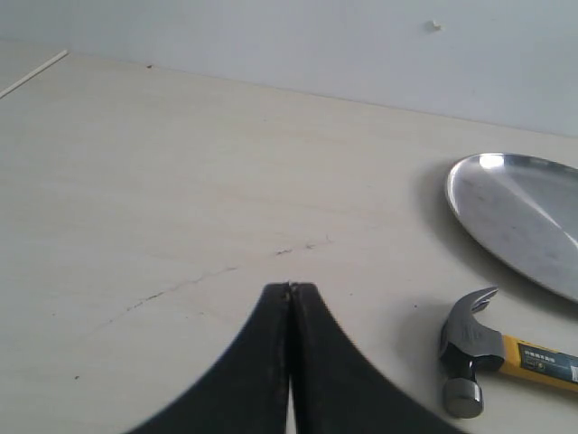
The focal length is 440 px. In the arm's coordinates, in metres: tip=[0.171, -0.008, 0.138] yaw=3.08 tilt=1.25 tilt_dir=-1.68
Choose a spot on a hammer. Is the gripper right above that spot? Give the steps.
Hammer: at (472, 347)
Spot straight below the gripper: below the image
Error right in the image ≈ 0.142 m
Error up in the image ≈ 0.094 m
Image right, in the arm's axes = (cos(yaw), sin(yaw)) = (cos(3.08), sin(3.08)) = (-0.998, 0.062)
Image up, in the arm's axes = (-sin(yaw), cos(yaw)) = (-0.062, -0.998)
Move = error right * image right + error up * image up = 0.142 * (-0.998, 0.062) + 0.094 * (-0.062, -0.998) = (-0.148, -0.085) m
Target = tip + move = (0.171, -0.008) + (-0.148, -0.085) = (0.023, -0.093) m
Distance to move = sqrt((-0.148)^2 + (-0.085)^2) = 0.171 m
Lined up (within 0.02 m)? 0.171 >= 0.02, so no
